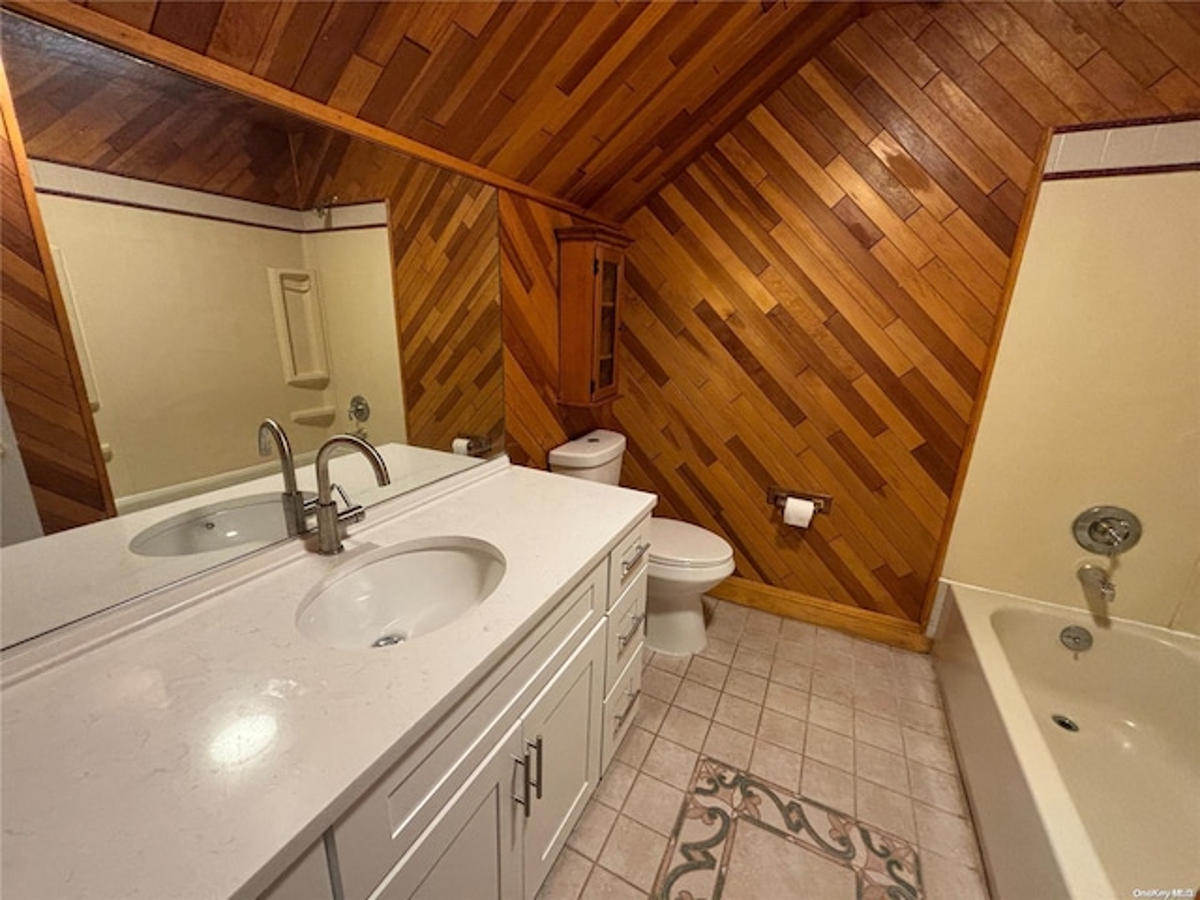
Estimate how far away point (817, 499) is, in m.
2.174
